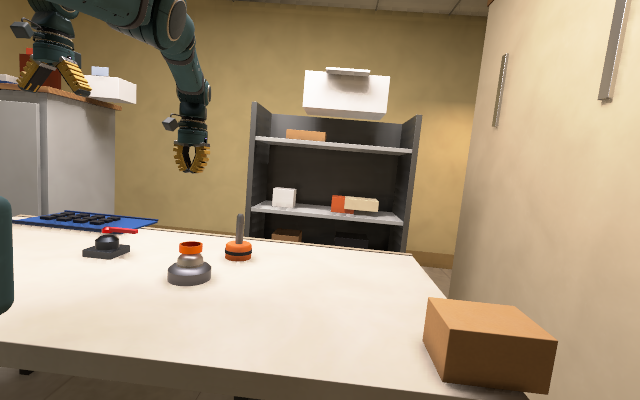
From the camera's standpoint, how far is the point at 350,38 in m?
3.46

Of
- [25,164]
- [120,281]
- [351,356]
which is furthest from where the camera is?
[25,164]

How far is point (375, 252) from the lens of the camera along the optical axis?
4.377 feet

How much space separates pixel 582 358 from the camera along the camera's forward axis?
1.19 m

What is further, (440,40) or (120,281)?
(440,40)

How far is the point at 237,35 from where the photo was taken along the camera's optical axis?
3529 millimetres

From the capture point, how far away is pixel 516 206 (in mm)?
1712

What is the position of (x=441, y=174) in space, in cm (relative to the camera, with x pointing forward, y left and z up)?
(356.8, -140.5, 29.5)

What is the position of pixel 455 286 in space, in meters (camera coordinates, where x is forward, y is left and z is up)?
(2.425, -1.064, -0.680)

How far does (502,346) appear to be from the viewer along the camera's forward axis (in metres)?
0.52

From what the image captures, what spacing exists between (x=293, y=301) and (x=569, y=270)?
4.001 feet

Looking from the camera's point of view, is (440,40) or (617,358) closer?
(617,358)

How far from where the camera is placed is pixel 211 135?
3674mm

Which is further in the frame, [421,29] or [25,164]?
[421,29]

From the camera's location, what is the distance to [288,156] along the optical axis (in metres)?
2.34

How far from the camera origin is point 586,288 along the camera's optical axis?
47.27 inches

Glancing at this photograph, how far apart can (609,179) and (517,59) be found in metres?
1.04

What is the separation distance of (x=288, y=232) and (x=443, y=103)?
8.123 ft

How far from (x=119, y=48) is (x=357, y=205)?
139.98 inches

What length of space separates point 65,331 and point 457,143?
12.103 feet

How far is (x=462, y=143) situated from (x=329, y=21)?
2034mm

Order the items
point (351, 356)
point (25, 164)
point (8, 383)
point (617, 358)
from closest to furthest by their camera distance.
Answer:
point (351, 356) < point (617, 358) < point (8, 383) < point (25, 164)

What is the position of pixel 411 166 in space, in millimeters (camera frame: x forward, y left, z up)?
(1875, -556, 203)
